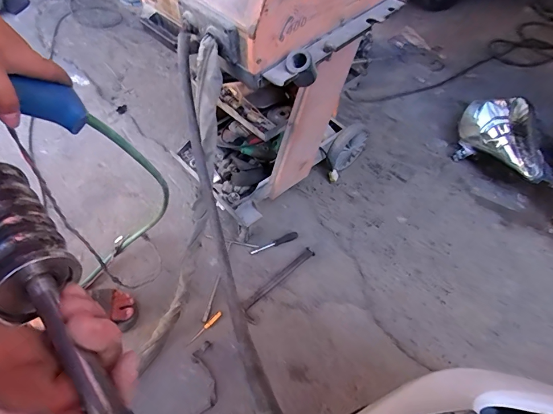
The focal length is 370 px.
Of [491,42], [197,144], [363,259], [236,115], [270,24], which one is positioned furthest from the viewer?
[491,42]

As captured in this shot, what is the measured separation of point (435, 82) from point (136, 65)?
142.0 cm

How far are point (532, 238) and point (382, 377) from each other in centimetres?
72.5

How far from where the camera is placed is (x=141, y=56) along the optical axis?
1.78 metres

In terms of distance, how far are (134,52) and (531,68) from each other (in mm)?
1996

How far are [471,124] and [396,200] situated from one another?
0.47m

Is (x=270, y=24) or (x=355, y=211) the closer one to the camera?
(x=270, y=24)

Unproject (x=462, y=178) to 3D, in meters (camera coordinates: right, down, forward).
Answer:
(0.695, -0.105, 1.390)

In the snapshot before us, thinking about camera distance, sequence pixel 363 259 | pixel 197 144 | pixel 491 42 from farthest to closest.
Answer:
pixel 491 42
pixel 363 259
pixel 197 144

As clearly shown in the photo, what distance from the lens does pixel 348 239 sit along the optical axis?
4.114 feet

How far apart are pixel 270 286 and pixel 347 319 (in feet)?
0.80

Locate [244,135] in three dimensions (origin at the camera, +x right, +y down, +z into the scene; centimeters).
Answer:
(-10.9, -24.6, 127.0)

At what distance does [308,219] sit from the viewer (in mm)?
1281

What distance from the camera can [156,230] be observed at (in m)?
1.28

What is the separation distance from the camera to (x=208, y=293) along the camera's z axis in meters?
1.07

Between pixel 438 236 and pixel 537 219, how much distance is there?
36.4 cm

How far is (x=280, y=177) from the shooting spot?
3.825 ft

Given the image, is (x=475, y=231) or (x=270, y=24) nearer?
(x=270, y=24)

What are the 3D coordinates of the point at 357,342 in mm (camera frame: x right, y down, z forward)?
(227, 380, 1037)

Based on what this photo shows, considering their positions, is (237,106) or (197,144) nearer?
(197,144)

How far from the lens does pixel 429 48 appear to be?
6.471 feet

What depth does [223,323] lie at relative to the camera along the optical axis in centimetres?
103.9

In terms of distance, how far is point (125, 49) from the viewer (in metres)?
1.79
